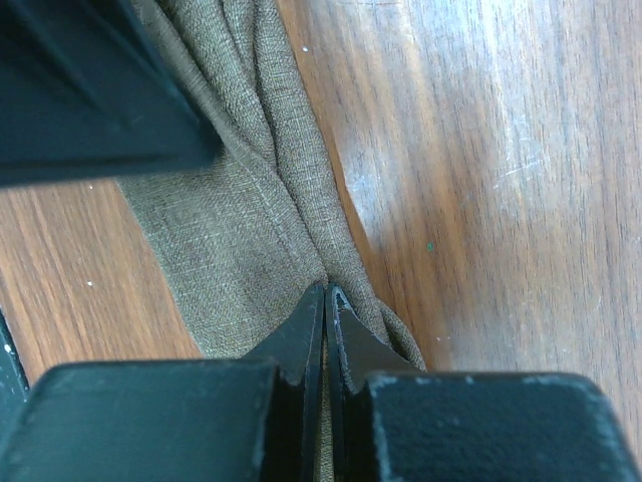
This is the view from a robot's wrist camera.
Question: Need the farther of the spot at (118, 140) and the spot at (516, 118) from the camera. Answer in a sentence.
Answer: The spot at (516, 118) is further away.

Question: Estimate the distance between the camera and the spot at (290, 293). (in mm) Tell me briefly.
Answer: Estimated at 156 millimetres.

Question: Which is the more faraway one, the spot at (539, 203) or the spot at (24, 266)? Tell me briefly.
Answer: The spot at (24, 266).

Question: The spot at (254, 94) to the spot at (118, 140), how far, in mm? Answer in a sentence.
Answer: I'd say 55 millimetres.

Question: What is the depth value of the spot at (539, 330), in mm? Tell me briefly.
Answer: Maybe 140 millimetres.

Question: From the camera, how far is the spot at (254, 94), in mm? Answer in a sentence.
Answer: Its depth is about 137 millimetres.

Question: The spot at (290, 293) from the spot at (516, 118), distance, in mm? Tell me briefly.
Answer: Looks like 101 millimetres.

